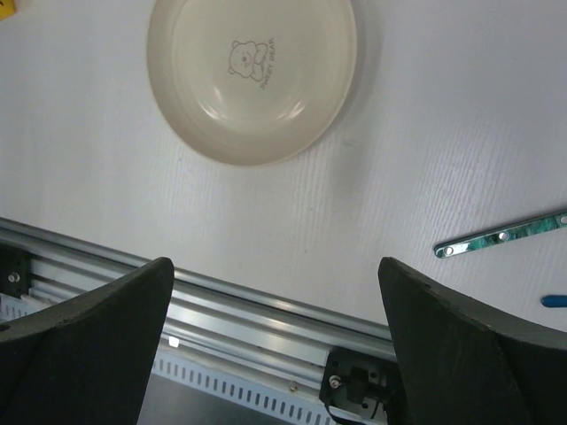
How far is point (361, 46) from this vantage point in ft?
0.987

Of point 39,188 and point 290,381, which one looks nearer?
point 290,381

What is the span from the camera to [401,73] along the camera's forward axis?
29.7cm

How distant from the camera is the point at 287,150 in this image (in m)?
0.337

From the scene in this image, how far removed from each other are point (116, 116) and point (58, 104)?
0.079m

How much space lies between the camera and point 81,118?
1.291 feet

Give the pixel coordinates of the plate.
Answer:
(252,80)

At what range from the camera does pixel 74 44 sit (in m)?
0.373

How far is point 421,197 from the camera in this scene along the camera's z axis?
31.8 cm

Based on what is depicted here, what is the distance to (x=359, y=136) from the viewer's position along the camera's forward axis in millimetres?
319

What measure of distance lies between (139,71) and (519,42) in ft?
1.146

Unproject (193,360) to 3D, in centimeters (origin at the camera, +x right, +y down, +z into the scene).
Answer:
(-11.1, 18.0, 42.7)

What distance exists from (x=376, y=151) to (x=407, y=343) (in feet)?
0.757

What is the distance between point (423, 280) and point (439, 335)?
2.4 centimetres

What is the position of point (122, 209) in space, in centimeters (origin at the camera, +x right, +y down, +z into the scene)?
(-19.0, -0.7, 40.8)

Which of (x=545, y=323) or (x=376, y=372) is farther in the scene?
(x=376, y=372)

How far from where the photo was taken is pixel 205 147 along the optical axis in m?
0.346

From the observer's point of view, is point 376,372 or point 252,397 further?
point 252,397
